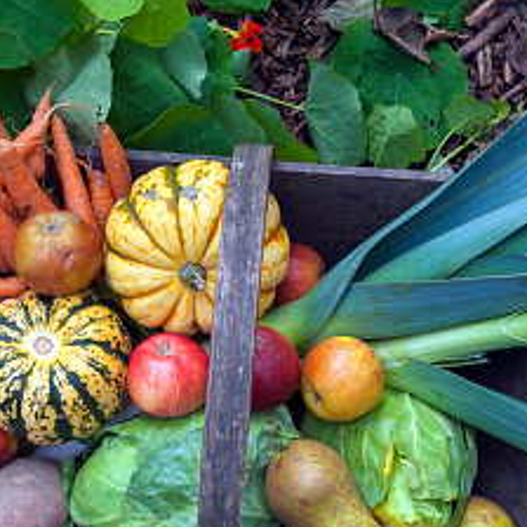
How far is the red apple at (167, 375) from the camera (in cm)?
209.3
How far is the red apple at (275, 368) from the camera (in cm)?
213.6
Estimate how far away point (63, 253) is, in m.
2.143
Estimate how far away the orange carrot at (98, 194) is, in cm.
234.6
